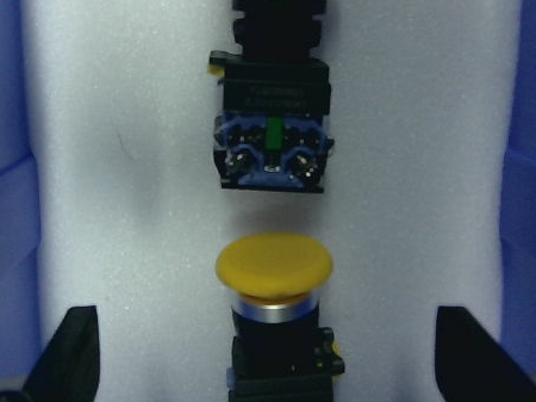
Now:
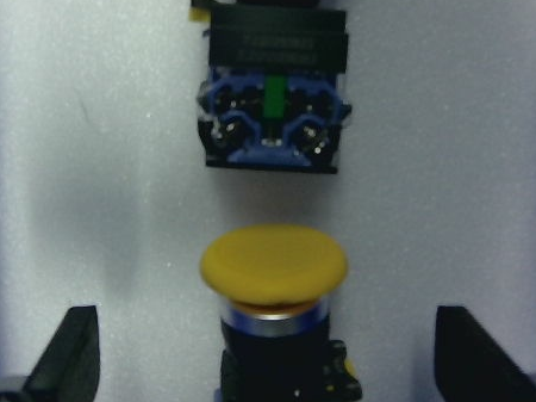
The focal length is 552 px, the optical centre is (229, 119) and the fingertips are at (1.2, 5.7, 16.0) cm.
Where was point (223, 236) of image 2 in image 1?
[233, 243]
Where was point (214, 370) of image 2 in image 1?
[227, 353]
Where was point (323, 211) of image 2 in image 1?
[314, 221]
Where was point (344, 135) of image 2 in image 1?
[330, 161]
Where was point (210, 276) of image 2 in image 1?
[222, 274]
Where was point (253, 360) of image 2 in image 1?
[257, 341]
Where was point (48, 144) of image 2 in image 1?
[90, 168]
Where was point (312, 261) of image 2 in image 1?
[305, 263]
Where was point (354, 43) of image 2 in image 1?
[338, 85]
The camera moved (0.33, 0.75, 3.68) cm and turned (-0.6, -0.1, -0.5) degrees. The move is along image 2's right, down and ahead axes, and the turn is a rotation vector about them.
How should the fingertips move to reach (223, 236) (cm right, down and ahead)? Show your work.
Match in image 1: (233, 243)
Lens distortion: small
With the camera's turn undone = (233, 243) rotated by (0.6, 0.1, 0.5) degrees = (233, 237)
Parallax in x = 233 - 223 = 10 px
Pixels from centre = 233 - 229 = 4 px
Depth = (focal length * move right - pixels from centre * move ahead) / parallax = (552 * 0.33 - 4 * 3.68) / 10 = (182.16 - 14.72) / 10 = 167.44 / 10 = 16.7 cm
Right of the camera = (x - centre x) * depth / focal length = (223 - 229) * 16.7 / 552 = -0.2 cm
Down from the camera = (y - centre y) * depth / focal length = (236 - 119) * 16.7 / 552 = 3.5 cm
From the fingertips = (right, down, depth) - fingertips = (-0.2, 3.5, 16.7) - (1.2, 5.7, 16.0) = (-1.4, -2.2, 0.7) cm
Would the fingertips close on that exact spot? no
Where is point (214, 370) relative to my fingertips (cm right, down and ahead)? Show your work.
Match in image 1: (227, 353)
Lens distortion: small
With the camera's turn undone = (227, 353) rotated by (0.6, 0.1, 0.5) degrees = (226, 346)
Parallax in y = 346 - 370 = -24 px
Pixels from centre = 346 - 119 = 227 px
Depth = (focal length * move down - pixels from centre * move ahead) / parallax = (552 * 0.75 - 227 * 3.68) / (-24) = (414 - 835.36) / (-24) = -421.36 / (-24) = 17.6 cm
Right of the camera = (x - centre x) * depth / focal length = (214 - 229) * 17.6 / 552 = -0.5 cm
Down from the camera = (y - centre y) * depth / focal length = (370 - 119) * 17.6 / 552 = 8.0 cm
From the fingertips = (right, down, depth) - fingertips = (-0.5, 8.0, 17.6) - (1.2, 5.7, 16.0) = (-1.7, 2.3, 1.6) cm
Would the fingertips close on that exact spot? no
